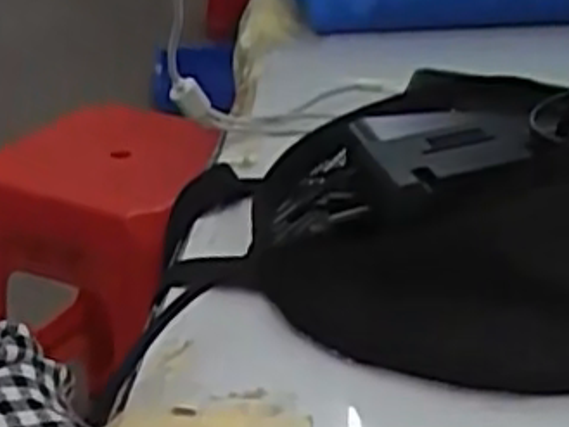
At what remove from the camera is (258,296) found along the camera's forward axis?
0.467 metres

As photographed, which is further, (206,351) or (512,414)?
(206,351)

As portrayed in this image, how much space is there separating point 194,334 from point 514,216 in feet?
0.488

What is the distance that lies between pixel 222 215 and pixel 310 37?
283 millimetres

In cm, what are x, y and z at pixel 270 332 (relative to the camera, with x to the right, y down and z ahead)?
(-0.6, 5.3, 45.1)

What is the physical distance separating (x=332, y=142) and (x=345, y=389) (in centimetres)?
17.2

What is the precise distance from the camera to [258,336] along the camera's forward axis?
1.475 ft

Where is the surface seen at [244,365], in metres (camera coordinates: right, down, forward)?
(-0.017, 0.064, 0.427)

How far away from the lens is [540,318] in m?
0.409

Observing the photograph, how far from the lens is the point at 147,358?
409 mm

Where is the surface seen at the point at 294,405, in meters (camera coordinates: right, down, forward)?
(0.004, 0.077, 0.403)

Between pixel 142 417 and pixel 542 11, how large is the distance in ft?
1.819

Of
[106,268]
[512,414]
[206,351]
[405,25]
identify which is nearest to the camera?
[512,414]

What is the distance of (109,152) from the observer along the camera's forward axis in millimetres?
1194

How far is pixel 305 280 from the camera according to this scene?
0.450 m

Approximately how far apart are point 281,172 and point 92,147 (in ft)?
2.183

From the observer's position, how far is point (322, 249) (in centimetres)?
43.6

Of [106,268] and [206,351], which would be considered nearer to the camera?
[206,351]

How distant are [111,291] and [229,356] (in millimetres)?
709

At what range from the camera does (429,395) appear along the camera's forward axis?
0.409m

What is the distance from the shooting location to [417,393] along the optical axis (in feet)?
1.346

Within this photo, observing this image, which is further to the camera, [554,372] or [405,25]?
[405,25]

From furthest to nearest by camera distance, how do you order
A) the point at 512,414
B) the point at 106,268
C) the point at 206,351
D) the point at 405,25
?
the point at 106,268
the point at 405,25
the point at 206,351
the point at 512,414
